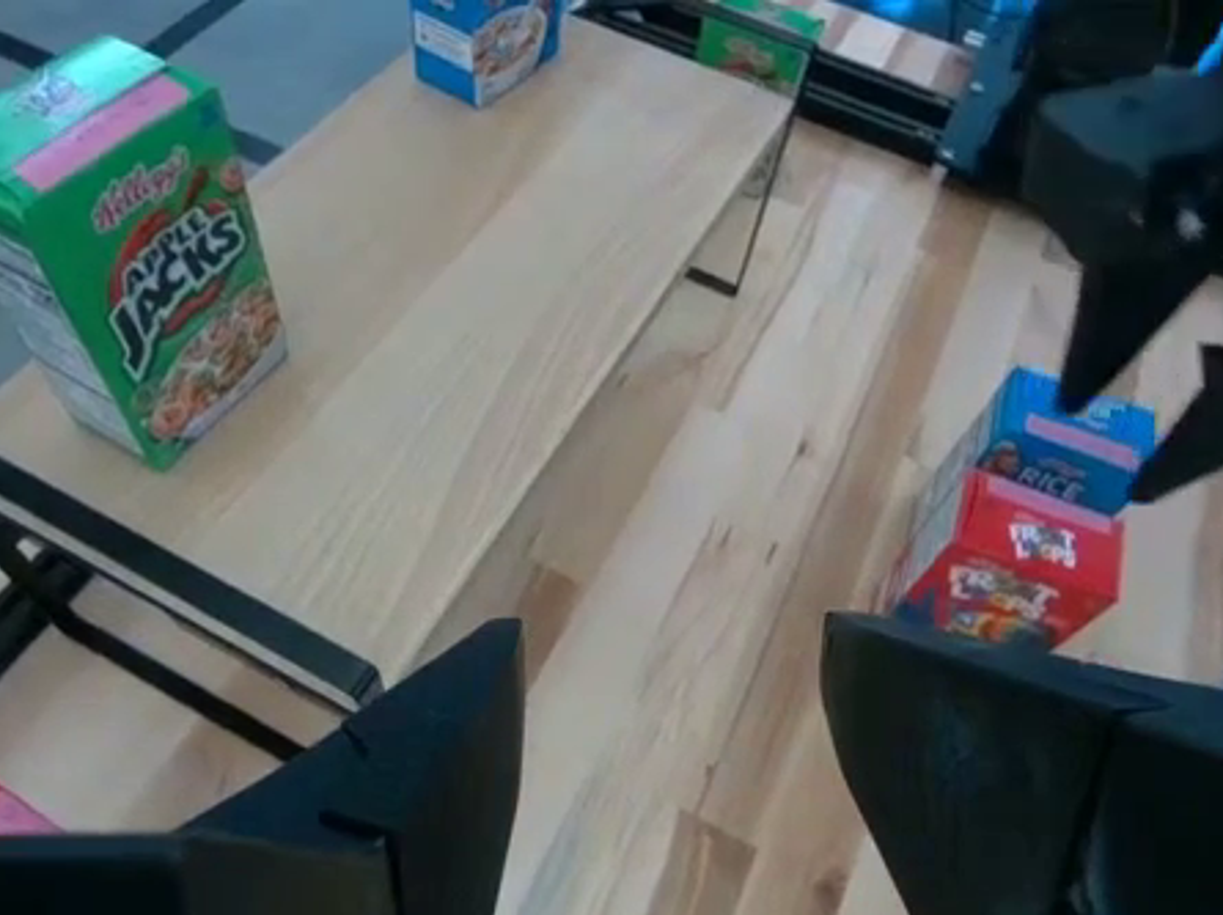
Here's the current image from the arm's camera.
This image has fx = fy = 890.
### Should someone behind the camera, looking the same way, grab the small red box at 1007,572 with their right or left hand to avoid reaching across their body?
Right.

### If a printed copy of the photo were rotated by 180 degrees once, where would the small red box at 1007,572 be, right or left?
Left.

